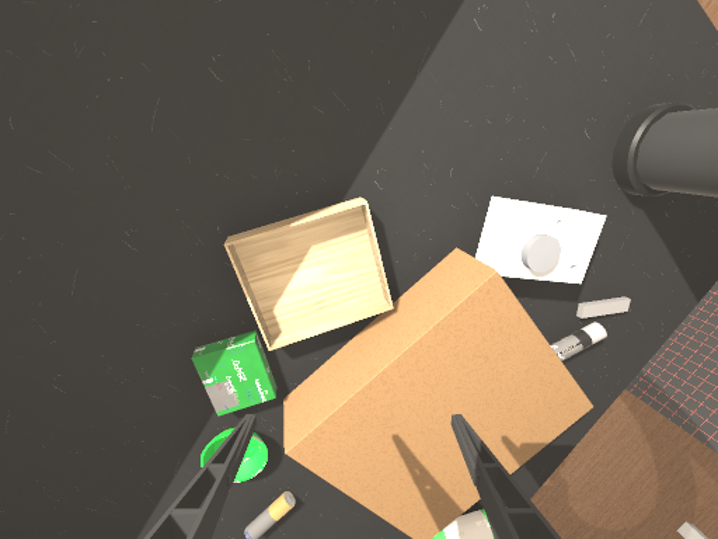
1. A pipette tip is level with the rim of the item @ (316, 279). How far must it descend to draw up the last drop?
approximately 2.3 cm
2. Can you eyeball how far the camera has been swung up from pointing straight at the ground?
approximately 23 degrees
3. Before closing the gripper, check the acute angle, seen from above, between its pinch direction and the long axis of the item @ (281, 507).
approximately 43 degrees
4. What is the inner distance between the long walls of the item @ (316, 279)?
approximately 10.2 cm
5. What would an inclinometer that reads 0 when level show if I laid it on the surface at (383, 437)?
approximately 0 degrees
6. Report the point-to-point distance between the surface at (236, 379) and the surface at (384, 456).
approximately 15.8 cm
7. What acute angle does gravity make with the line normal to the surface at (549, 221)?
approximately 1 degree
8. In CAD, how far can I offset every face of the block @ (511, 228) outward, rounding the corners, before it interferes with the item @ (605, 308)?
approximately 6.0 cm
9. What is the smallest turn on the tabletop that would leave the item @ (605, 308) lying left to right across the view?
approximately 2 degrees
